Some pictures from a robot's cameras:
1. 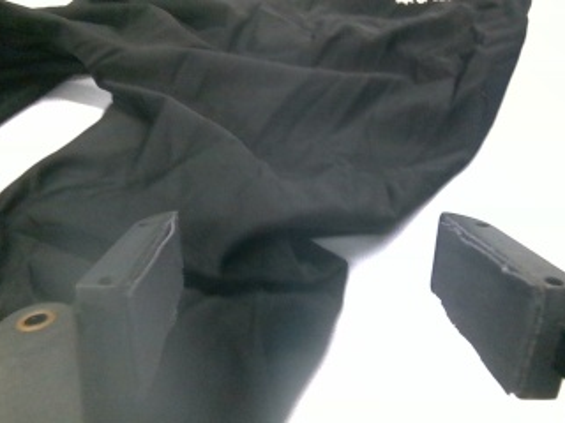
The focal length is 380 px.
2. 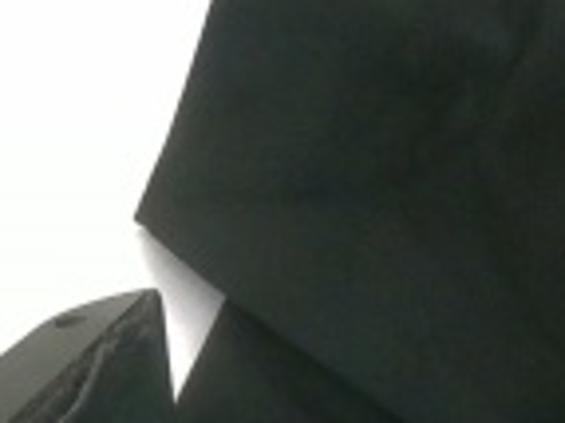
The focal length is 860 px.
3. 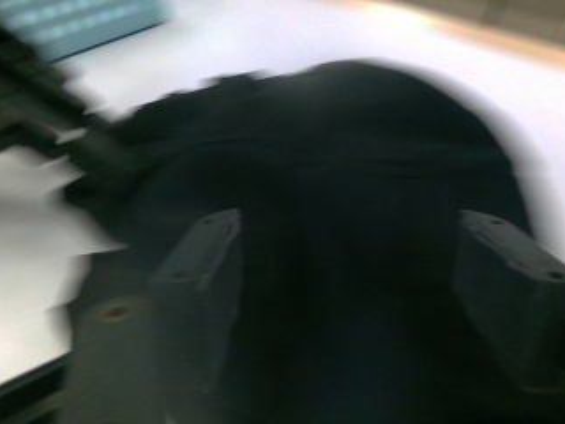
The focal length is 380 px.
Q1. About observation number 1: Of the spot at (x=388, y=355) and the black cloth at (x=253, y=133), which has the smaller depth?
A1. The spot at (x=388, y=355).

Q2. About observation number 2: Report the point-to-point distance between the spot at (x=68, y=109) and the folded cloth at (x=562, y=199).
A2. 126 mm.

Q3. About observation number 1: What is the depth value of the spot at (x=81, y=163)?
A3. 186 mm.

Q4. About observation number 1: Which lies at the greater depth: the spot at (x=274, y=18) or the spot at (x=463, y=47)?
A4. The spot at (x=274, y=18).

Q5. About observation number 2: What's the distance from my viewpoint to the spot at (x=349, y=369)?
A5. 118 mm.

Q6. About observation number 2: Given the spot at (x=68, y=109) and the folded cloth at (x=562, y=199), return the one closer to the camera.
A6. The folded cloth at (x=562, y=199).

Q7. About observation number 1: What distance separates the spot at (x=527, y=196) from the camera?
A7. 175 mm.

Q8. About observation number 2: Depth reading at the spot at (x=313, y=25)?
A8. 140 mm.

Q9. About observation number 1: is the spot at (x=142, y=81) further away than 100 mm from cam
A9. Yes.

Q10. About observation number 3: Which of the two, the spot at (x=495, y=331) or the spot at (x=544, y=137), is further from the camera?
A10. The spot at (x=544, y=137).

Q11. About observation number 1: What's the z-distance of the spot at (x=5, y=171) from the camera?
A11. 196 mm.

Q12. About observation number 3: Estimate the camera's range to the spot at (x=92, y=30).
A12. 366 mm.

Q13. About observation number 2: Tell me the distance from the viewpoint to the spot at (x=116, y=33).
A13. 219 mm.

